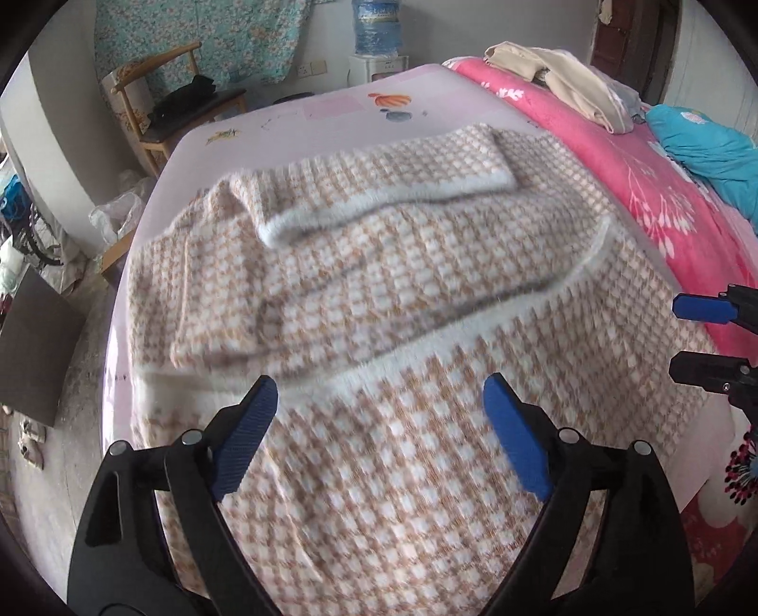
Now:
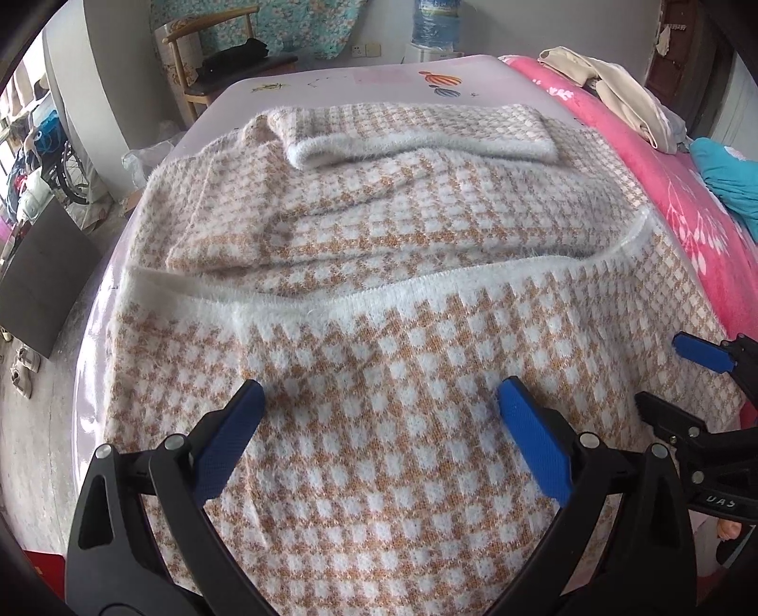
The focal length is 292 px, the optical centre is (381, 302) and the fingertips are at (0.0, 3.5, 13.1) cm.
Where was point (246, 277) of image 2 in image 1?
[250, 363]
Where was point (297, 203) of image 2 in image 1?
[280, 287]
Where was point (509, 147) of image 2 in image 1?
[467, 186]
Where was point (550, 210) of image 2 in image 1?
[512, 252]
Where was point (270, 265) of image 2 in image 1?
[269, 350]
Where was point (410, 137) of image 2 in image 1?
[372, 198]
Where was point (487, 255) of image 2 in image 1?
[458, 310]
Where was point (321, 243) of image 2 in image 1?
[310, 328]
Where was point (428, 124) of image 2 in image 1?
[387, 176]
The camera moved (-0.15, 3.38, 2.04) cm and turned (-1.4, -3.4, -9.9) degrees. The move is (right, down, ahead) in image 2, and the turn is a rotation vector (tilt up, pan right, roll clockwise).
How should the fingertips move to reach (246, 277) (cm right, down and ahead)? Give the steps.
Same point in image 1: (250, 363)
Lens distortion: too large to triangulate
Estimated depth ≈ 14.1 cm
Right of the camera ≈ -7.1 cm
Down from the camera ≈ -1.3 cm
Offset = (right, down, depth) - fingertips = (-7.1, -1.3, 14.1) - (0.0, 3.5, 13.1) = (-7.1, -4.8, 1.0) cm
Would the fingertips close on that exact spot? no
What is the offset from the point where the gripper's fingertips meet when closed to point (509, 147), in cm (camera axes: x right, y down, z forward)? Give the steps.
Same point in image 1: (467, 186)
Lens distortion: too large to triangulate
Estimated depth ≈ 18.0 cm
Right of the camera ≈ 9.6 cm
Down from the camera ≈ -11.6 cm
Offset = (right, down, depth) - fingertips = (9.6, -11.6, 18.0) - (0.0, 3.5, 13.1) = (9.6, -15.1, 4.9) cm
Would the fingertips close on that exact spot? no
